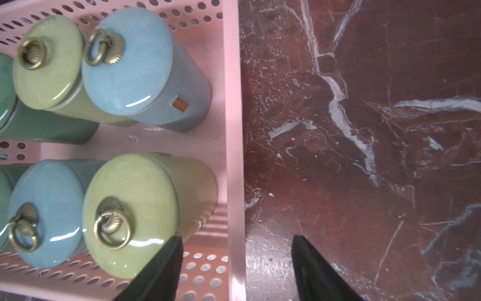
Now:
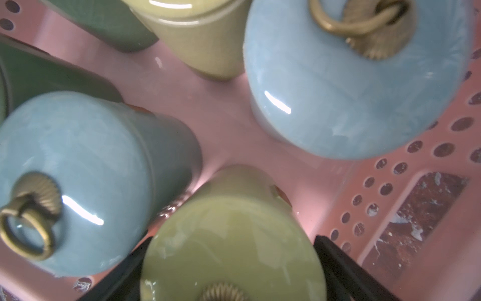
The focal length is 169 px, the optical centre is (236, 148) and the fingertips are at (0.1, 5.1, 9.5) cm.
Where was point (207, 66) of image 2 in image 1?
[110, 119]
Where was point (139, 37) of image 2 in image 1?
[83, 129]
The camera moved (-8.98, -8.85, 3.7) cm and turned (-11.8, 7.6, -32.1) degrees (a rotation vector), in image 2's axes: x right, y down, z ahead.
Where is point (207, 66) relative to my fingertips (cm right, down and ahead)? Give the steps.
Same point in image 1: (110, 119)
Lens distortion: small
Without the rotation = (110, 119) rotated by (11.8, -7.6, 32.1) degrees = (110, -9)
Disparity in x = 110 − 207 = -97 px
Pixels from centre = 110 − 236 = -126 px
Depth = (focal length × move right − pixels from centre × move ahead) / disparity = (169 × (-8.98) − (-126) × 3.7) / (-97) = (-1517.62 − (-466.2)) / (-97) = -1051.42 / (-97) = 10.8 cm
Right of the camera ≈ -1.8 cm
Down from the camera ≈ -4.8 cm
Offset = (right, down, depth) − fingertips = (-1.8, -4.8, 10.8) − (0.1, 5.1, 9.5) = (-1.9, -9.9, 1.3) cm
Between the fingers? no
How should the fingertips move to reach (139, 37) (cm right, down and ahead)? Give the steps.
Same point in image 1: (83, 129)
Lens distortion: small
Without the rotation = (83, 129) rotated by (11.8, -7.6, 32.1) degrees = (72, -20)
Disparity in x = 72 − 139 = -67 px
Pixels from centre = 72 − 236 = -164 px
Depth = (focal length × move right − pixels from centre × move ahead) / disparity = (169 × (-8.98) − (-164) × 3.7) / (-67) = (-1517.62 − (-606.8)) / (-67) = -910.82 / (-67) = 13.6 cm
Right of the camera ≈ -7.8 cm
Down from the camera ≈ -8.3 cm
Offset = (right, down, depth) − fingertips = (-7.8, -8.3, 13.6) − (0.1, 5.1, 9.5) = (-7.9, -13.4, 4.1) cm
Between the fingers? no
